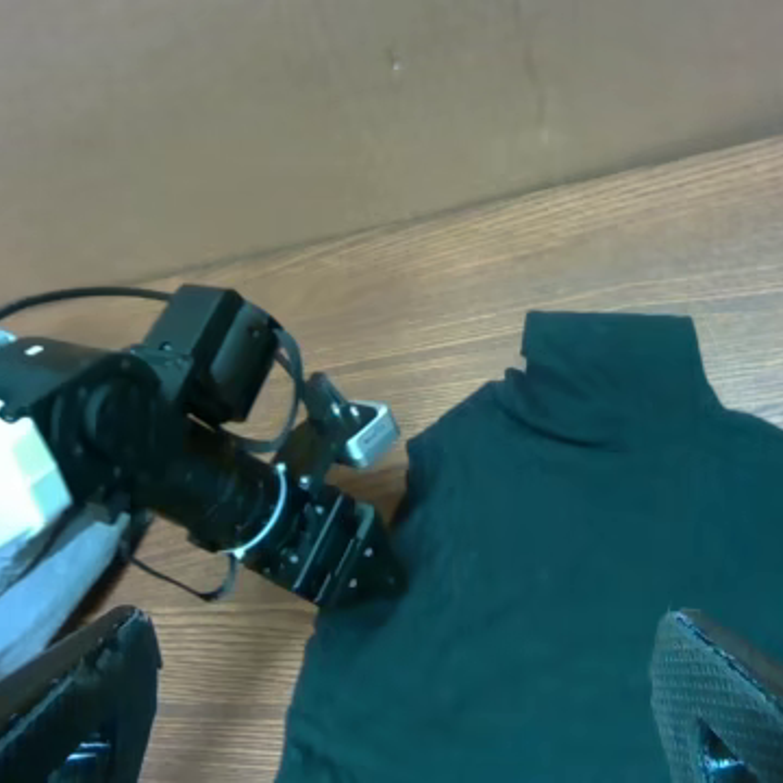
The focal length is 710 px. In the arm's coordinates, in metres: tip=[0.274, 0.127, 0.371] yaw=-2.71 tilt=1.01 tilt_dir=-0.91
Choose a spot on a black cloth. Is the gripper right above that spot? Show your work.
Black cloth: at (614, 503)
Where the gripper would land: (632, 775)
Gap right in the picture ≈ 0.012 m, after correcting for the viewing angle (in raw pixels, the point is left of the landing spot)
Gap up in the picture ≈ 0.167 m
Picture right, in the arm's axes = (cos(yaw), sin(yaw)) = (cos(-2.71), sin(-2.71)) = (-0.908, -0.418)
Picture up, in the arm's axes = (-sin(yaw), cos(yaw)) = (0.418, -0.908)
Move = gap right · picture right + gap up · picture up = 0.012 · (-0.908, -0.418) + 0.167 · (0.418, -0.908) = (0.059, -0.157) m
New position = tip + move = (0.274, 0.127) + (0.059, -0.157) = (0.333, -0.030) m
Length of the move = √(0.059² + (-0.157)²) = 0.168 m
Lined up (within 0.02 m)? 0.168 ≥ 0.02, so no
